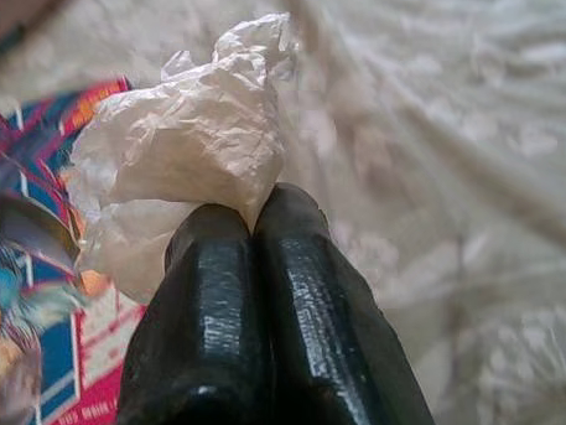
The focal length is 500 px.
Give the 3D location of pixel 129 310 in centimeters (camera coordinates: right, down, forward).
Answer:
(-7.4, 4.7, 23.6)

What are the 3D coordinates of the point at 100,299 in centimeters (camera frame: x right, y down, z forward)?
(-9.0, 4.3, 23.9)

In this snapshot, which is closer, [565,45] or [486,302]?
[486,302]

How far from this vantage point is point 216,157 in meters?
0.09

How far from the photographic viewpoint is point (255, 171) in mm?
89

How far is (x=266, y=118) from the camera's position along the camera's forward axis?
0.09 meters

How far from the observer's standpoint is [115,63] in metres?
0.34

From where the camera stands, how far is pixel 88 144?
123 mm

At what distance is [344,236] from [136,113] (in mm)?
182

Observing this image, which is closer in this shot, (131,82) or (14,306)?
(14,306)

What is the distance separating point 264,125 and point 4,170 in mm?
248

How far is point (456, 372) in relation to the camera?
0.23 meters

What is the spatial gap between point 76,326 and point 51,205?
0.07 metres

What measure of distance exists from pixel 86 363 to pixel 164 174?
16.5 cm

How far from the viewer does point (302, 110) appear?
310 millimetres

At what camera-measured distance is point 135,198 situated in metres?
0.10

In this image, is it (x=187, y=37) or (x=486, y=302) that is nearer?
(x=486, y=302)
